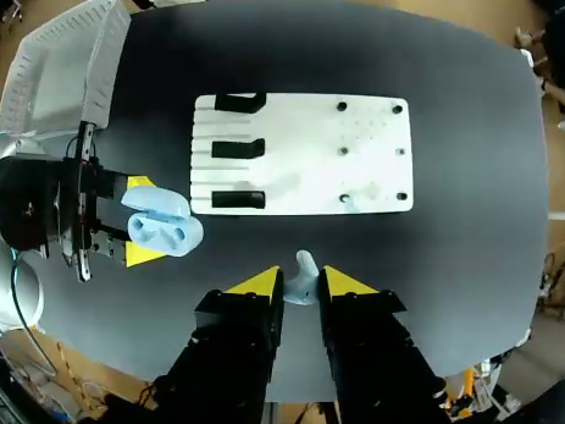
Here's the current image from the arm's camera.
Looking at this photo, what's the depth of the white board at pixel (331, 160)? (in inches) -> around 13.0 in
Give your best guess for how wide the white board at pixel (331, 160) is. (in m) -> around 0.156 m
